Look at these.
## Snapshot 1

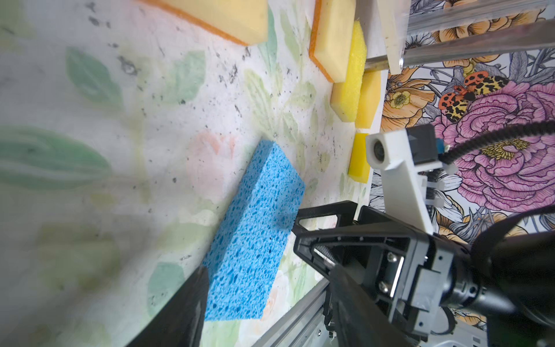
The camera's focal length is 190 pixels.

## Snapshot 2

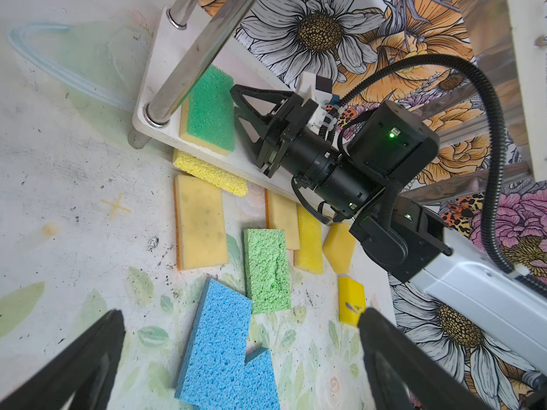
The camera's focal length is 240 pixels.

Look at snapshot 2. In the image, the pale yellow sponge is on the left.
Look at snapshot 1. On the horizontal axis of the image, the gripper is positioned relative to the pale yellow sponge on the left.
